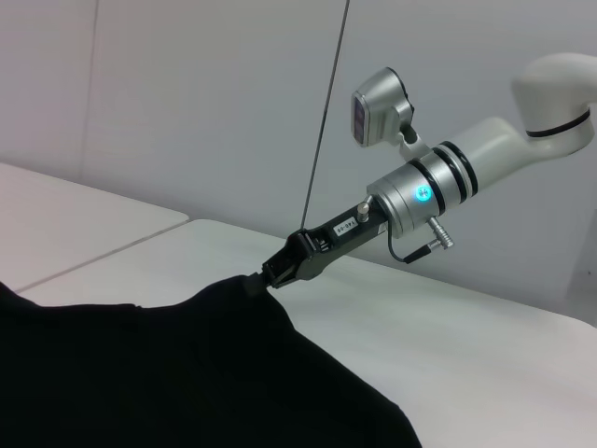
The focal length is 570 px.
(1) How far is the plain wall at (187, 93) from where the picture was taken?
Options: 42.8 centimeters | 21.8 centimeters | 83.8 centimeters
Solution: 83.8 centimeters
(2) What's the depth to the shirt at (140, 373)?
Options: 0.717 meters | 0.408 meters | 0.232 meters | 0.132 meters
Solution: 0.408 meters
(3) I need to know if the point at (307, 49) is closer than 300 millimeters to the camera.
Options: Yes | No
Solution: No
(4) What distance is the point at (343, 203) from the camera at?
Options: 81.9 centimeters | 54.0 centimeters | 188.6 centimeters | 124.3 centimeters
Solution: 81.9 centimeters
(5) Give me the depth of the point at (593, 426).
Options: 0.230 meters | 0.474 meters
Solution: 0.474 meters
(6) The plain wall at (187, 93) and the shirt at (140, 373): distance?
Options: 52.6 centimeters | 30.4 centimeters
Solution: 52.6 centimeters
